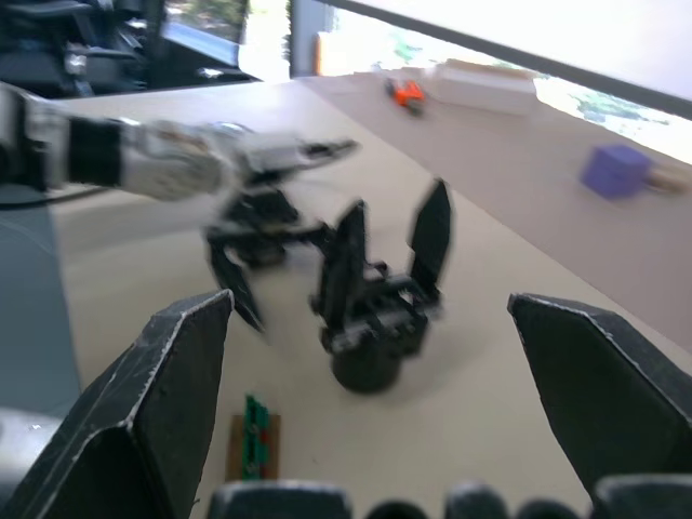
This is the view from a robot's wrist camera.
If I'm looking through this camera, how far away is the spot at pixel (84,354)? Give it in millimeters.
271 mm

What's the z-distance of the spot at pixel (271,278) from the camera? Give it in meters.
0.336 m

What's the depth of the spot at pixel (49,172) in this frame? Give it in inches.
12.1 in

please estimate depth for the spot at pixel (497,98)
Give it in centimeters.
69.6 cm

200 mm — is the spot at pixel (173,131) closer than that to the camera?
Nope

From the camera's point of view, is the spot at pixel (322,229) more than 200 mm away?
Yep

